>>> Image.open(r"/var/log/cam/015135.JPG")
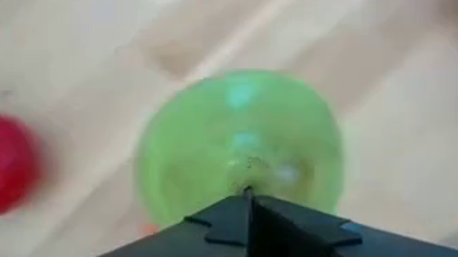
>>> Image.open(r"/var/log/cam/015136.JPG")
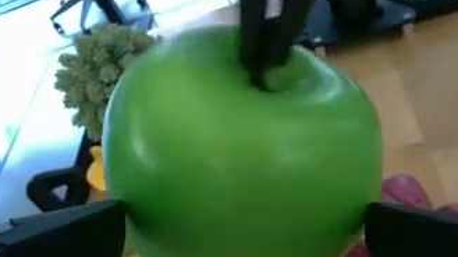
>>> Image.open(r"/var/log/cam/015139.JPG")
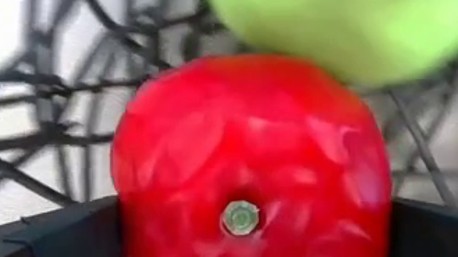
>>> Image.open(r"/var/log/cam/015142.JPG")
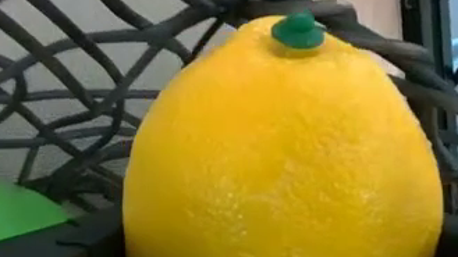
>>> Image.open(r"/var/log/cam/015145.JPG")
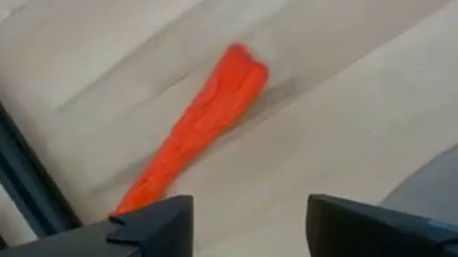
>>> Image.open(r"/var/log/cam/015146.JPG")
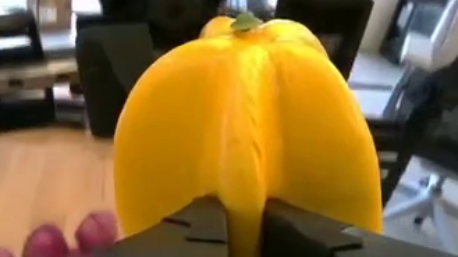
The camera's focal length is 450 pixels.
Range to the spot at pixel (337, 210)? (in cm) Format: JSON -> {"estimate_cm": 11.0}
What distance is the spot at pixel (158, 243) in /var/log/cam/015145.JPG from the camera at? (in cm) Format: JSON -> {"estimate_cm": 7.2}
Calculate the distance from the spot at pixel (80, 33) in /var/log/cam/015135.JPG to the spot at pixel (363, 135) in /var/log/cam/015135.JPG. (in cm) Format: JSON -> {"estimate_cm": 20.8}
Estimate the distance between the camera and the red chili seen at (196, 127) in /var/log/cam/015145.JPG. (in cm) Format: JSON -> {"estimate_cm": 24.9}
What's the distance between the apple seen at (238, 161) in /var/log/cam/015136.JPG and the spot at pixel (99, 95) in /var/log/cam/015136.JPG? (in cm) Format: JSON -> {"estimate_cm": 42.5}
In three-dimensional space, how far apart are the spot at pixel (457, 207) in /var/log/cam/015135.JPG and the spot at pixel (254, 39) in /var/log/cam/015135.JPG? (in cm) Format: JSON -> {"estimate_cm": 17.9}
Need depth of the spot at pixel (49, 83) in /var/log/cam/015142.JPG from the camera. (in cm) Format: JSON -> {"estimate_cm": 18.5}
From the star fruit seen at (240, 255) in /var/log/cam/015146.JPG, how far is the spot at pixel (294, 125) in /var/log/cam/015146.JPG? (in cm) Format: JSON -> {"estimate_cm": 3.2}
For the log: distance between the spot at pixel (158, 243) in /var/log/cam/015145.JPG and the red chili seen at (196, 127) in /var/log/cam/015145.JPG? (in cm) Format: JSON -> {"estimate_cm": 17.9}
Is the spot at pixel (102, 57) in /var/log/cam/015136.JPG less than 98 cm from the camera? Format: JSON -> {"estimate": true}
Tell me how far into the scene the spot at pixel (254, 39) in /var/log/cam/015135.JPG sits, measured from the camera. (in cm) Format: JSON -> {"estimate_cm": 31.7}
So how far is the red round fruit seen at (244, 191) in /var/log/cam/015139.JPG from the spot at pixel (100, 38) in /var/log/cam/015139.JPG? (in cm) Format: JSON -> {"estimate_cm": 9.8}
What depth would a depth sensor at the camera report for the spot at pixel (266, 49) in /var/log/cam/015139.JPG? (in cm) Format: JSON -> {"estimate_cm": 11.8}
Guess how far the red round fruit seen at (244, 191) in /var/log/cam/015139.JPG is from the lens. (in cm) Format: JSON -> {"estimate_cm": 8.8}
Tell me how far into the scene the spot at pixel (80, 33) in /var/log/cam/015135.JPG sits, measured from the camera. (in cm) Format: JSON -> {"estimate_cm": 31.1}
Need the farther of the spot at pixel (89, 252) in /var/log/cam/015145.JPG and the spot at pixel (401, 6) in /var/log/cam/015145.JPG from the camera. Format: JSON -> {"estimate": "spot at pixel (401, 6) in /var/log/cam/015145.JPG"}
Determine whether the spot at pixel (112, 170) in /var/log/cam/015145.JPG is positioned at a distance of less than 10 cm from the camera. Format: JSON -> {"estimate": false}
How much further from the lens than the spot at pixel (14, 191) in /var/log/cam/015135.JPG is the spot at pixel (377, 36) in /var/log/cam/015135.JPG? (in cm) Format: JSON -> {"estimate_cm": 6.4}
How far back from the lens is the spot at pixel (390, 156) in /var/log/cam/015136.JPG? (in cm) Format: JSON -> {"estimate_cm": 45.4}
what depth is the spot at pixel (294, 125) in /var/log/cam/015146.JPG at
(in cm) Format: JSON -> {"estimate_cm": 10.6}
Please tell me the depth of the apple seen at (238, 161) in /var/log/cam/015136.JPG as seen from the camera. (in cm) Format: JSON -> {"estimate_cm": 10.1}
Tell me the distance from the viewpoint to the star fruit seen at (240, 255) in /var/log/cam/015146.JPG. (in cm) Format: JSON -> {"estimate_cm": 9.7}
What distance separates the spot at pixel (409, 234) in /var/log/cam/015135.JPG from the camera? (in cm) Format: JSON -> {"estimate_cm": 30.5}
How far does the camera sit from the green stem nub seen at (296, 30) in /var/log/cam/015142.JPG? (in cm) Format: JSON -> {"estimate_cm": 6.9}
